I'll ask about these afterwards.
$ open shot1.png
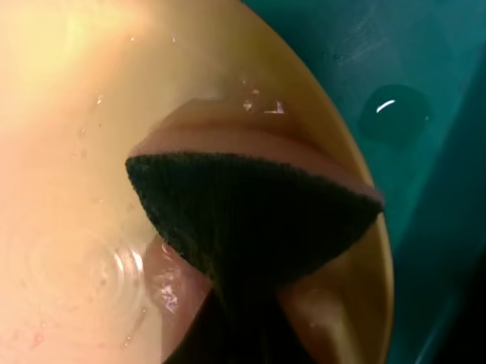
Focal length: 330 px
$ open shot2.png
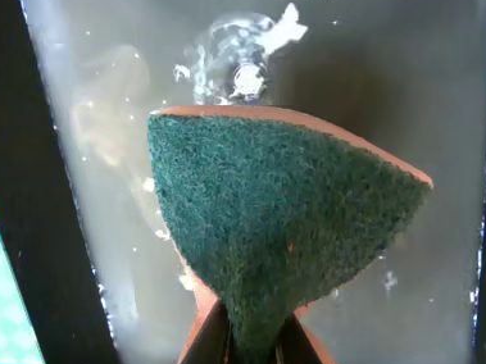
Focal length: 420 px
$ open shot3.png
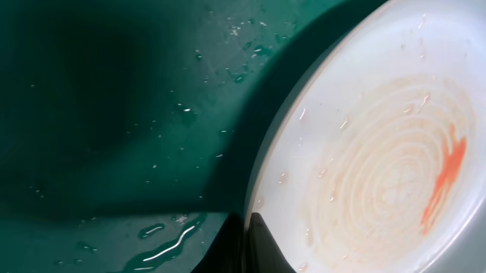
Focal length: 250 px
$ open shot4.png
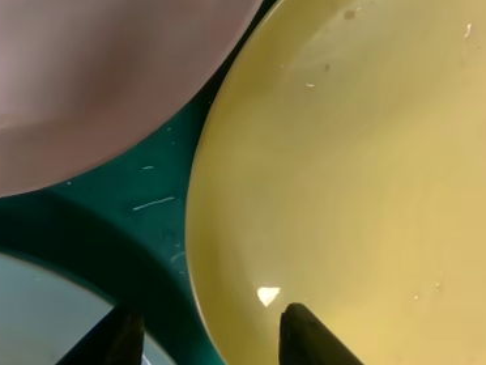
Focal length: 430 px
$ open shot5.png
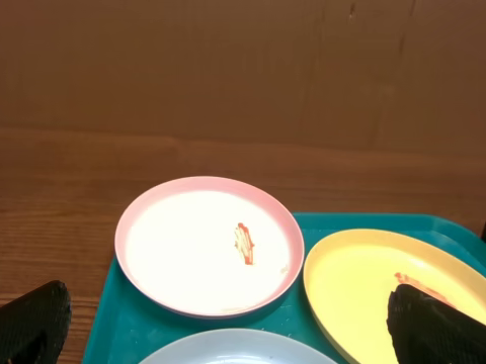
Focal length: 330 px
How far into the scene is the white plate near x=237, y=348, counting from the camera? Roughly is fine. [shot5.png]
0.24 meters.
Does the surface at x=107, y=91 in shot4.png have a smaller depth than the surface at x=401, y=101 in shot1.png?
No.
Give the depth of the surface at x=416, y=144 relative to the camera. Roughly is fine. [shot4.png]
0.14 meters.
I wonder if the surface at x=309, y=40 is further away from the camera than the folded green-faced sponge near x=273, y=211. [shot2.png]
Yes.
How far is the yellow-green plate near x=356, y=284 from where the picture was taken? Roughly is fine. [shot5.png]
0.32 meters.
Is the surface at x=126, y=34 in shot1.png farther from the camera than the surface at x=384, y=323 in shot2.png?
No.
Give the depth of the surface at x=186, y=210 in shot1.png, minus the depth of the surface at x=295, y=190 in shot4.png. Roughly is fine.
-0.06 meters.
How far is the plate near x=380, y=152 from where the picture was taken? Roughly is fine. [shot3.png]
0.12 meters.
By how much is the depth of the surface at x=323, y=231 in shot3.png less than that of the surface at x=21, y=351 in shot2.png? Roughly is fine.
0.12 meters.
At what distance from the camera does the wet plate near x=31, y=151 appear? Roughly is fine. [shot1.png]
0.09 meters.
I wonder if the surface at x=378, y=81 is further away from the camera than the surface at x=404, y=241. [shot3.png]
No.
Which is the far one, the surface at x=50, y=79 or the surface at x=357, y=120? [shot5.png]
The surface at x=357, y=120.
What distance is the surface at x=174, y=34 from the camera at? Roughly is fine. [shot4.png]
0.11 meters.
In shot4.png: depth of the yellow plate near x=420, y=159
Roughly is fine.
0.14 meters.
